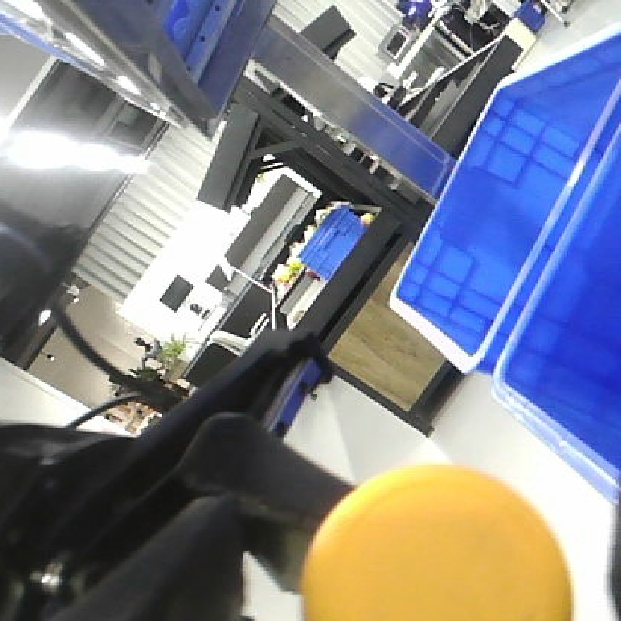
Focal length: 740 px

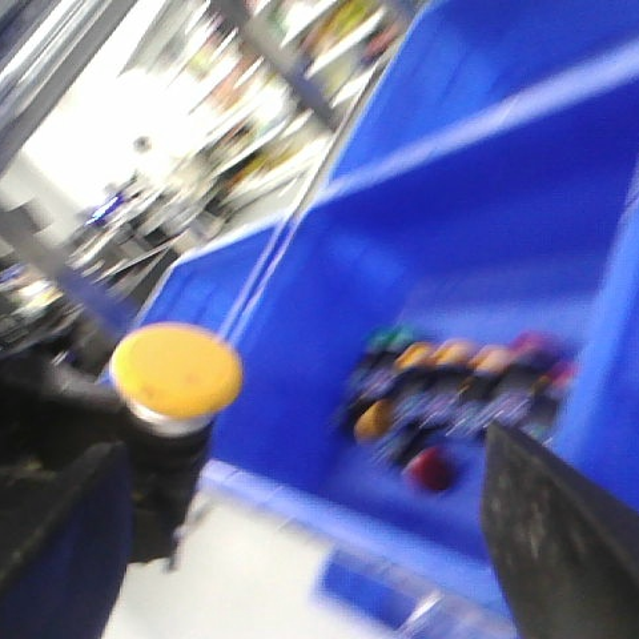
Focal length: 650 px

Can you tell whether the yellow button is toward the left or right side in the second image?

left

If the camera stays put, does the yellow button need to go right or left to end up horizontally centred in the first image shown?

left

